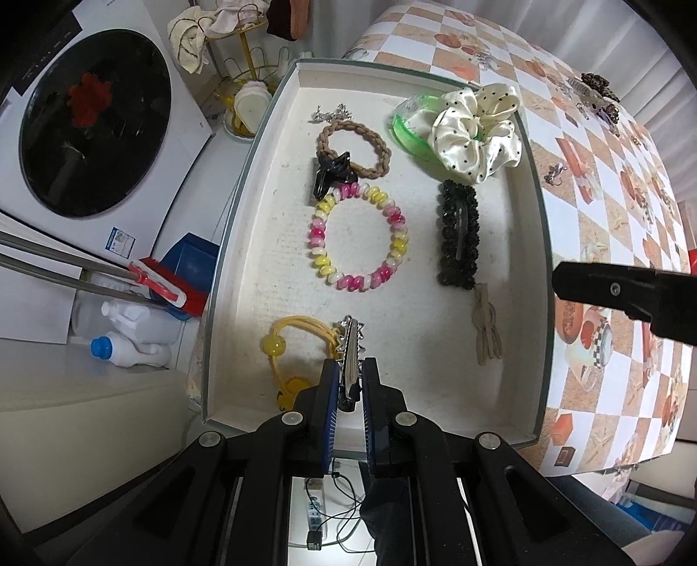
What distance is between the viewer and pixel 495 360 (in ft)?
0.546

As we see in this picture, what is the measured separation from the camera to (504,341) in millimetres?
169

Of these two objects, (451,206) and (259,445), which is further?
(451,206)

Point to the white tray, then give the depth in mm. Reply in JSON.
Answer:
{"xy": [244, 244], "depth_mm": 164}

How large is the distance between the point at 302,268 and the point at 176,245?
76.8 cm

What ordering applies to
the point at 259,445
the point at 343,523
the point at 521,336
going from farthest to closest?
the point at 343,523 > the point at 521,336 > the point at 259,445

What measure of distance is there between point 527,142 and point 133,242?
0.919 m

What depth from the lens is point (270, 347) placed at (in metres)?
0.157

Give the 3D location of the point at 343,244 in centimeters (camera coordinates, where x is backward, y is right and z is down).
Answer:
(-17.1, -0.5, -3.4)

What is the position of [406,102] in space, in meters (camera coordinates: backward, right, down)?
(-0.177, 0.046, -0.163)

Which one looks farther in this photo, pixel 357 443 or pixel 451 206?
pixel 451 206

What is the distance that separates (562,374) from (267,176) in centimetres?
28.6

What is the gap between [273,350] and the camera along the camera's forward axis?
15.7cm

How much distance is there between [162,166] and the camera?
0.609m

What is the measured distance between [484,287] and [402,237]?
0.223 feet

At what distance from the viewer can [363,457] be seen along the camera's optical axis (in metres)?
0.125

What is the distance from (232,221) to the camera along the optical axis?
0.143m

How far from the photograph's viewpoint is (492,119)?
0.523 ft

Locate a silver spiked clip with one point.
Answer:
[350,348]
